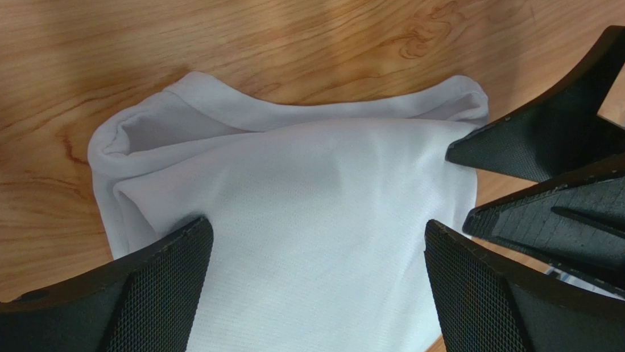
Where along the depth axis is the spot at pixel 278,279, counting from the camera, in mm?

I'd say 174 millimetres.

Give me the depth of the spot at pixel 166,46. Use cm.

13.8 centimetres from the camera.

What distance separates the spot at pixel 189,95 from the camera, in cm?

About 14.1 centimetres from the camera.

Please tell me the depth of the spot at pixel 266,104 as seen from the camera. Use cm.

Roughly 16.5 centimetres from the viewpoint.

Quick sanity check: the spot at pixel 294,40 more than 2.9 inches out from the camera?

Yep.

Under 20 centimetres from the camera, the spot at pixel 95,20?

Yep.

